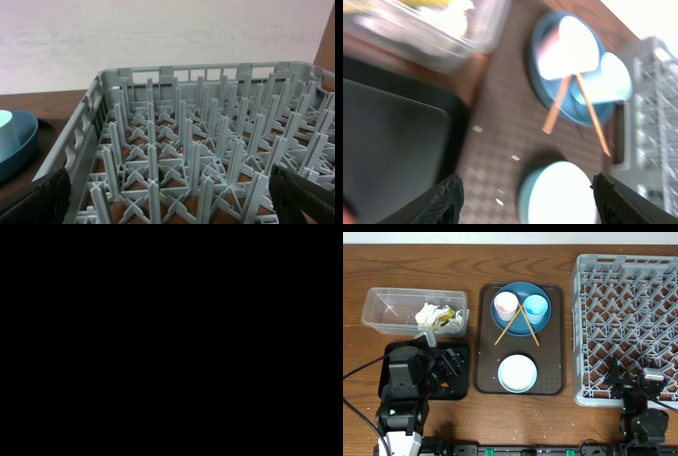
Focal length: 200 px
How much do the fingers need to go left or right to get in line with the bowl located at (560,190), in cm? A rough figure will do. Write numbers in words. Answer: right by five centimetres
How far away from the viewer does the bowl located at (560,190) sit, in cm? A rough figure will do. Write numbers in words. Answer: thirty-one centimetres
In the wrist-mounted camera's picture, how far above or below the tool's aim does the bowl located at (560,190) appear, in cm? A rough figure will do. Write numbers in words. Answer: down by seventeen centimetres
